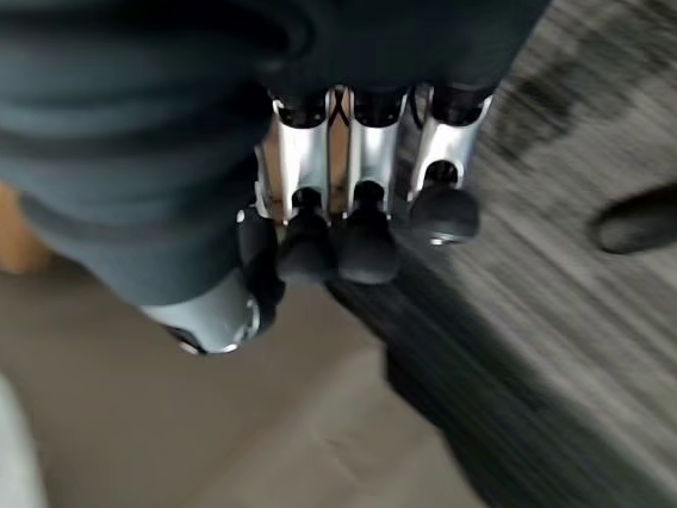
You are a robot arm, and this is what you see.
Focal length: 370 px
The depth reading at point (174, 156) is 6.0 centimeters.
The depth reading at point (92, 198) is 6.1 centimeters.
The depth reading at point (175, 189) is 6.4 centimeters.
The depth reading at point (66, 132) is 5.3 centimeters.
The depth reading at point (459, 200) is 12.4 centimeters.
